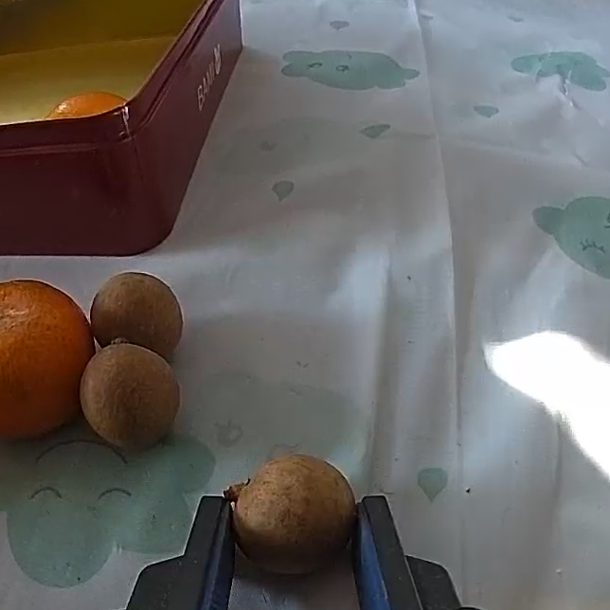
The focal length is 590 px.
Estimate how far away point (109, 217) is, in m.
0.168
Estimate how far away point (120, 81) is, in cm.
25.3
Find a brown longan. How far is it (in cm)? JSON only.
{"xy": [296, 511], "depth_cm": 10.8}
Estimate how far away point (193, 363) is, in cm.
15.5
